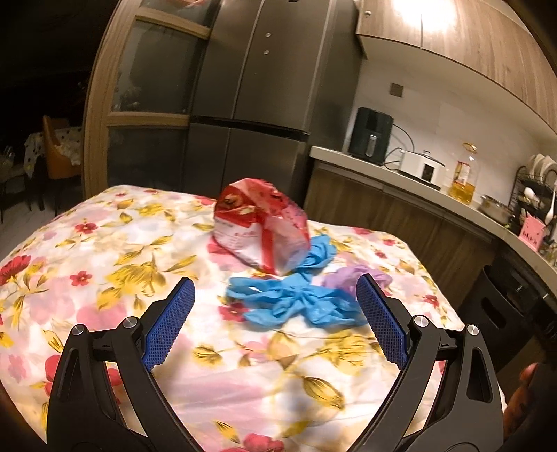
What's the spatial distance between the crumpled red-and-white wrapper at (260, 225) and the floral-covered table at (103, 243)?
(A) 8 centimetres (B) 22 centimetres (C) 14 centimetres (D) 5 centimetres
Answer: B
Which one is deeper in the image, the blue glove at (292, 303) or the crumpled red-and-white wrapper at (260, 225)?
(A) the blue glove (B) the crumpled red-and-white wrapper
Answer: B
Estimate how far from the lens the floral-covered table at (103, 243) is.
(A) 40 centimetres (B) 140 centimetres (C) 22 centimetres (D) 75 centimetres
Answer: C
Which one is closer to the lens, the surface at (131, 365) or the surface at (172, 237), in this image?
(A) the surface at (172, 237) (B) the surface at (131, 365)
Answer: B
